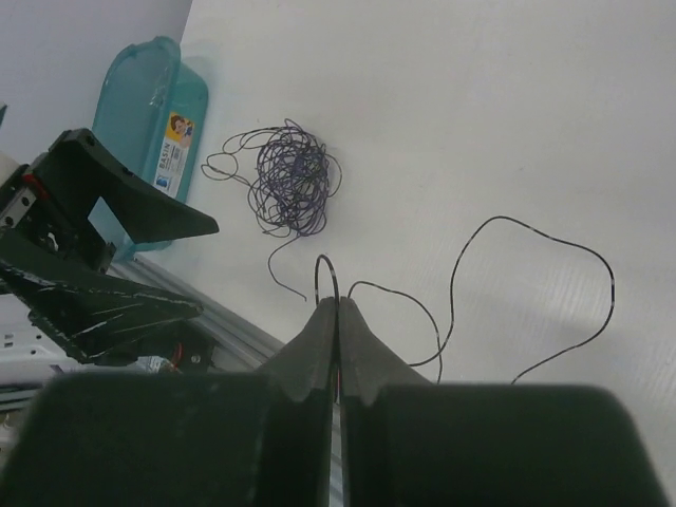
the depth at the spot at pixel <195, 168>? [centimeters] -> 68.6 centimeters, roughly.
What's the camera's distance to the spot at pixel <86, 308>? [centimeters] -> Looks like 25.3 centimeters.
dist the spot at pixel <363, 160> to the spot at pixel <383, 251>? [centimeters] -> ~11.5 centimeters
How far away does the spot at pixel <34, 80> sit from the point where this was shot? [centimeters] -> Around 70.0 centimeters.
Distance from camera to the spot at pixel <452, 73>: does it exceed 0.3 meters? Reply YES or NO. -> YES
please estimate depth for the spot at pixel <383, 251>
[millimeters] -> The depth is 455 millimeters.
